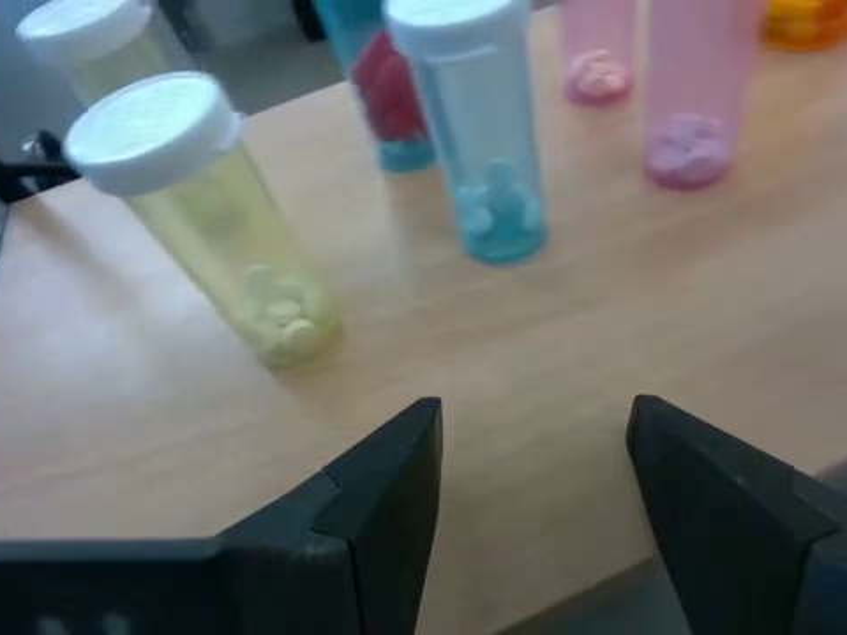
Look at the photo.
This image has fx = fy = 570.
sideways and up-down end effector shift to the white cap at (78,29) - Left 99 millimetres; up 73 millimetres
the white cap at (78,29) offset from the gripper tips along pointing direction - 40 millimetres
